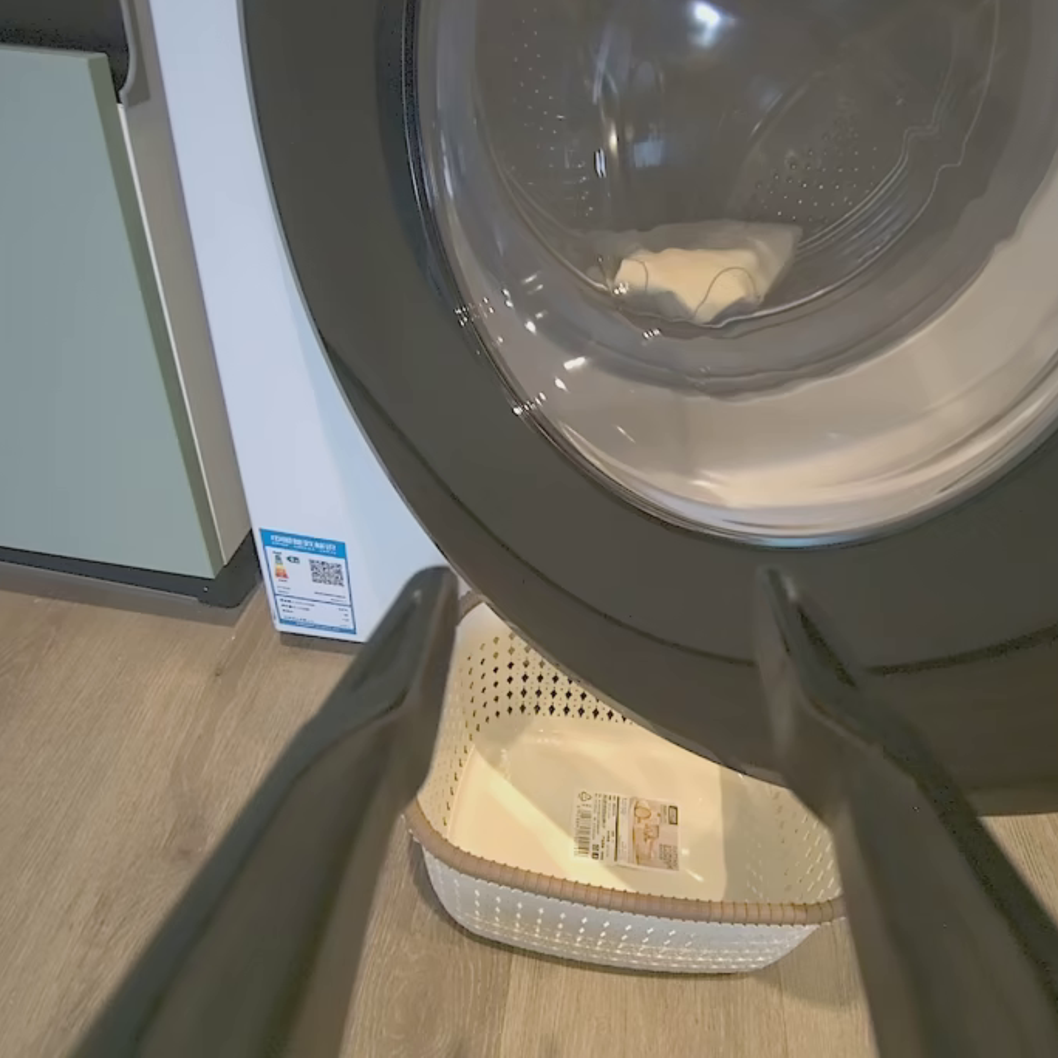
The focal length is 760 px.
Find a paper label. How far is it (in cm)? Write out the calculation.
Pixel: (621, 828)
Edge pixels: (573, 824), (676, 836)
Size in the image = √((676 − 573)² + (836 − 824)²) = 104 px
True size ≈ 7.5 cm
Distance from the camera = focal length × true size / size in the image = 760 × 7.5 / 104 = 54.8 cm
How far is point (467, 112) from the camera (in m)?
0.37
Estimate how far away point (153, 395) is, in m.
0.49
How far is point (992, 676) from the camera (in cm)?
22.7
